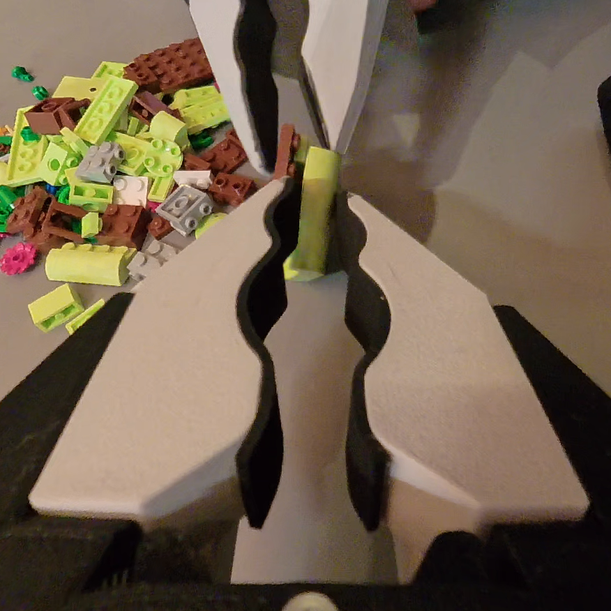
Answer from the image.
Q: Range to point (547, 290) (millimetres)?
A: 184 millimeters
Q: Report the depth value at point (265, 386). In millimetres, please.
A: 81 millimeters
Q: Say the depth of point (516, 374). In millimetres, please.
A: 82 millimeters
